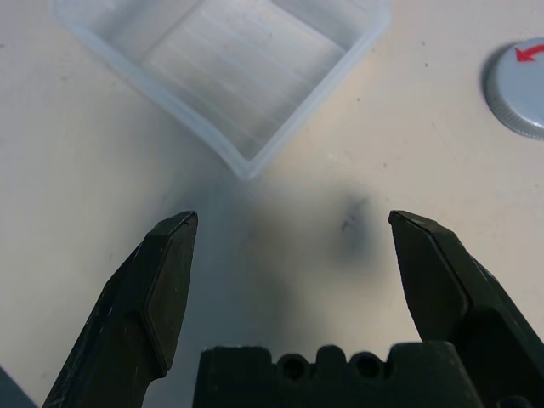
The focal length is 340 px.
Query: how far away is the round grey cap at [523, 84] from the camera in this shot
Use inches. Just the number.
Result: 6.5
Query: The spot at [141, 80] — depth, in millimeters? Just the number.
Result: 195
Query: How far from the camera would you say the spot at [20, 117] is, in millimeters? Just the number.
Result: 196
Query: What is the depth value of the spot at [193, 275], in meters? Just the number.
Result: 0.162
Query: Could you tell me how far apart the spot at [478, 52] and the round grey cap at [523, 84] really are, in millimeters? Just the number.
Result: 30
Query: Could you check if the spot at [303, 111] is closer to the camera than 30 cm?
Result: yes
